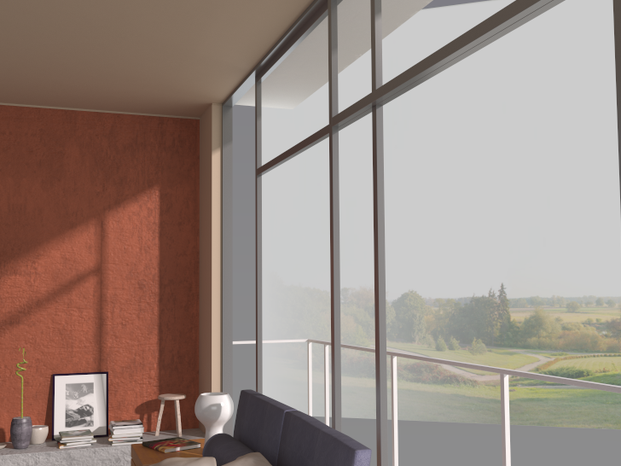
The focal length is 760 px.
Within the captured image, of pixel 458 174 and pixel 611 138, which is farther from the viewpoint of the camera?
pixel 458 174

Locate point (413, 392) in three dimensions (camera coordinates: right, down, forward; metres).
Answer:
(3.13, 4.84, 22.83)

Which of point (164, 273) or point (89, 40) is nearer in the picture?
point (89, 40)

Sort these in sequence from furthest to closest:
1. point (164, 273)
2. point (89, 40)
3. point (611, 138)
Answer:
point (611, 138) → point (164, 273) → point (89, 40)

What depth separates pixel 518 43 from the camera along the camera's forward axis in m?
22.5

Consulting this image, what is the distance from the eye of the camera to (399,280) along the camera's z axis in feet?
76.3

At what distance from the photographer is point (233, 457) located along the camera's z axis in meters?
3.48

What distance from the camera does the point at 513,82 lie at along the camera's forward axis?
22.5m

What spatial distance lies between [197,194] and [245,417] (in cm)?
351

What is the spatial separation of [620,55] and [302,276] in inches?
886

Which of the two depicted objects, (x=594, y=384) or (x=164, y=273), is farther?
(x=164, y=273)

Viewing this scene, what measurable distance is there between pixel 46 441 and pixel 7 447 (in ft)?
1.08

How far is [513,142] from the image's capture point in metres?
22.3

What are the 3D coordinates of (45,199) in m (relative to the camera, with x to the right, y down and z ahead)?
(-2.31, -0.29, 6.70)

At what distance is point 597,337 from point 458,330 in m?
3.94

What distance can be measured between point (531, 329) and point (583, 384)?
19.4m

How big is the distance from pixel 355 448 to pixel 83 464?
4114mm

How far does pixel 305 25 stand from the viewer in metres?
4.65

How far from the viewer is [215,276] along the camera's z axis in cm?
654

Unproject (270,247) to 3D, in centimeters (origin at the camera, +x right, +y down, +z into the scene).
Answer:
(-129, 49, 2485)

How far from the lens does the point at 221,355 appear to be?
6.50m

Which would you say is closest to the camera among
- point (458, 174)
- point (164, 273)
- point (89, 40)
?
point (89, 40)

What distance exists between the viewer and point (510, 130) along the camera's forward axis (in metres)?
22.4
